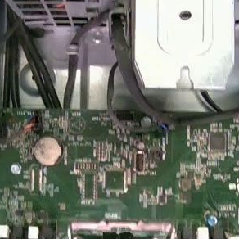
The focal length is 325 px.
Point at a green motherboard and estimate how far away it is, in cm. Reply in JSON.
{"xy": [203, 159], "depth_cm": 23.5}
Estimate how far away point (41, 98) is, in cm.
25.4
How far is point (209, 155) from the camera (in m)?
0.235
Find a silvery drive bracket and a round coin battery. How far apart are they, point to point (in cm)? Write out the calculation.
Silvery drive bracket: at (185, 12), depth ~ 15.6 cm
Round coin battery: at (47, 149), depth ~ 23.1 cm
Offset in the image plane ~ 10.9 cm
Depth offset = 23.1 - 15.6 = 7.5 cm
Total distance = sqrt(offset in the image plane**2 + depth offset**2) = sqrt(10.9**2 + 7.5**2) = 13.2 cm
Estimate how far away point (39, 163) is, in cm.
23.7
